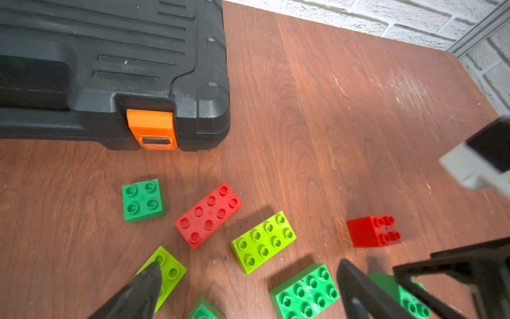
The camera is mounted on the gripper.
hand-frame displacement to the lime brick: Left: 0.07 meters, down: 0.06 meters, forward: 0.04 meters
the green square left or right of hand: Left
